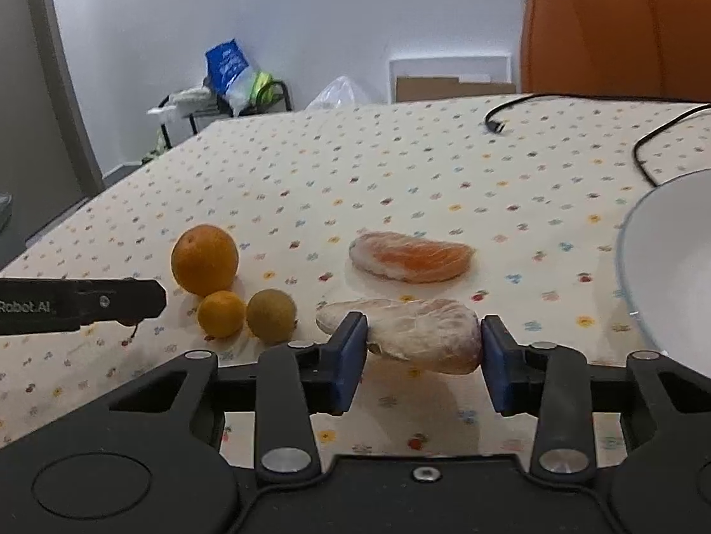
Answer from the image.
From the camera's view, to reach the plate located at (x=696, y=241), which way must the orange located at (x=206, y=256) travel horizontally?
right
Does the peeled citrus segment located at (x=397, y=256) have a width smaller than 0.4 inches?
no
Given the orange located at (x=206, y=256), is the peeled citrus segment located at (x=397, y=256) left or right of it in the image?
right
